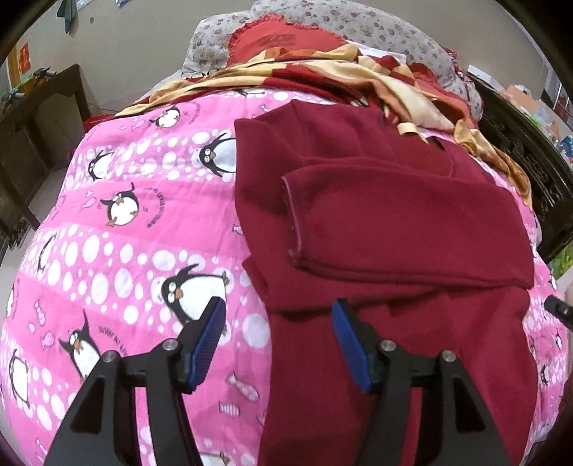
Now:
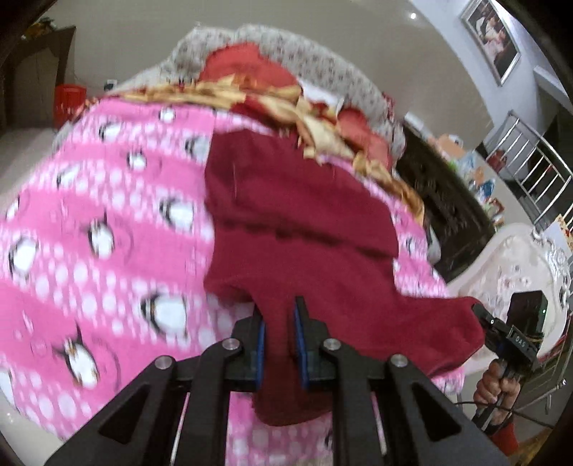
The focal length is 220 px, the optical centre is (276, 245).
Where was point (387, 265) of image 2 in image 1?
[524, 302]
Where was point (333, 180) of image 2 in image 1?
[453, 170]
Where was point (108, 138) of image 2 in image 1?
[98, 174]
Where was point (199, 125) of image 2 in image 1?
[219, 117]
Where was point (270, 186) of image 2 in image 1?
[366, 205]
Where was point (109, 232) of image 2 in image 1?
[93, 346]
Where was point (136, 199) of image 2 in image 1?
[123, 280]
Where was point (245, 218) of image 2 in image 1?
[327, 295]
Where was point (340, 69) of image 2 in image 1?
[387, 23]
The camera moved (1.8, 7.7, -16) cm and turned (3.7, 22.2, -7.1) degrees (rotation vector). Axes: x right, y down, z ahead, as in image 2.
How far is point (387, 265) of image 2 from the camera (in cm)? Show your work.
Match in image 1: (524, 302)
Lens distortion: too large to triangulate
Depth by eye ≈ 39.1 cm
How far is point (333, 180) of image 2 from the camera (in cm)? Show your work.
Match in image 1: (453, 170)
Lens distortion: too large to triangulate
Depth by eye ≈ 42.0 cm
